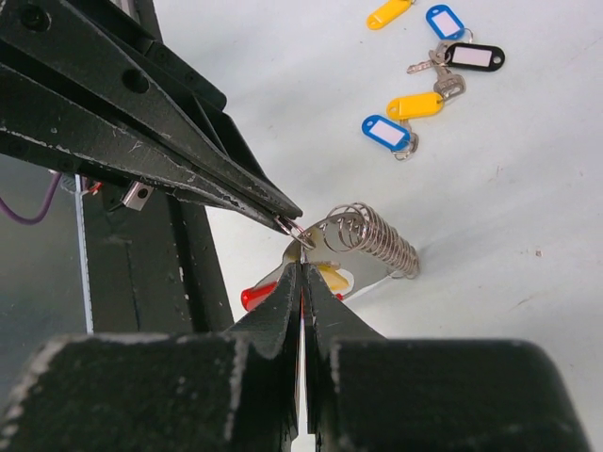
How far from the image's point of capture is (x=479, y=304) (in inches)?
10.49

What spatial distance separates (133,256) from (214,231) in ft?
0.326

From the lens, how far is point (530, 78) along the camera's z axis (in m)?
0.298

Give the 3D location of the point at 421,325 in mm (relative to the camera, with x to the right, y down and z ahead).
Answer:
(87, 73, 277)

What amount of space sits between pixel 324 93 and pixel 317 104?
14 mm

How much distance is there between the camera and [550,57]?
297 millimetres

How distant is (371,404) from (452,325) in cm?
26.6

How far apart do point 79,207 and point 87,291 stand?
0.110 meters

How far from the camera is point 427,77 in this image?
332 mm

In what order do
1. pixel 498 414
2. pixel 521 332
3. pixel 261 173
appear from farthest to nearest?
1. pixel 521 332
2. pixel 261 173
3. pixel 498 414

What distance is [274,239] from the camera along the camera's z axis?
0.343 meters

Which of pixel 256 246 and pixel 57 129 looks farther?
pixel 256 246

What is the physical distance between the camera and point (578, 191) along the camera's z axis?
10.36 inches

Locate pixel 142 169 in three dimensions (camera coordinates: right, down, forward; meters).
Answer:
(-0.063, -0.022, 0.142)

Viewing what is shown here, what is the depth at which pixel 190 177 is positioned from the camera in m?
0.144

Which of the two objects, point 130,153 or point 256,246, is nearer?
point 130,153

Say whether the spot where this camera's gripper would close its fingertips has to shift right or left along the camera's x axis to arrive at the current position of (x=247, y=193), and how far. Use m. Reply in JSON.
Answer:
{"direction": "left", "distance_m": 0.022}

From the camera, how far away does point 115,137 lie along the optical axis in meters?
0.137

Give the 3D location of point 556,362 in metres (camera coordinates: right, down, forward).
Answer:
(0.166, 0.089, 0.241)

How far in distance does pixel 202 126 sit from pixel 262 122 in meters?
0.227

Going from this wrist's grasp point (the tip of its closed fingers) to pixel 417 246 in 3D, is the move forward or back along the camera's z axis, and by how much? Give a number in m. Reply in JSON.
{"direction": "forward", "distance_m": 0.144}

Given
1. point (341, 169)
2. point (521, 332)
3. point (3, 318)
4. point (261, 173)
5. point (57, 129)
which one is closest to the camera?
point (57, 129)

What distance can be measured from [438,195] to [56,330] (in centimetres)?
42.5

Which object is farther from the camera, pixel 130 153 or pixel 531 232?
pixel 531 232

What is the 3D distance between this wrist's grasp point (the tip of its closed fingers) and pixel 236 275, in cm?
20.9

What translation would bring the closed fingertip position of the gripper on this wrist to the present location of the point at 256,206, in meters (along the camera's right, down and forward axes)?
(-0.019, -0.026, 0.001)

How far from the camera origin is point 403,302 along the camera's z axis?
0.286 meters
